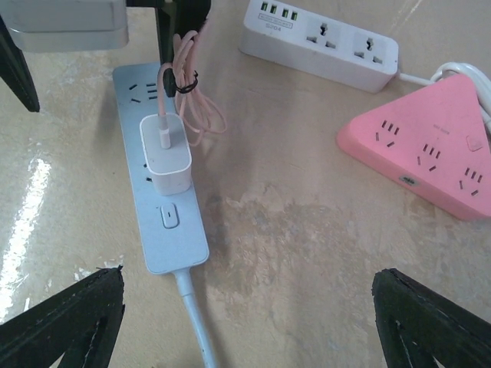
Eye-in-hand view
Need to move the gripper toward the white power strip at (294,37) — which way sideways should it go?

right

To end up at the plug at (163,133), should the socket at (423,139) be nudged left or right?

left

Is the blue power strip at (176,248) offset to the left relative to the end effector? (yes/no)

yes

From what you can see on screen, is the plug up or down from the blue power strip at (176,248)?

up

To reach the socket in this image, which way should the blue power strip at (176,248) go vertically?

up

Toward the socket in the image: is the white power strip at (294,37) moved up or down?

down

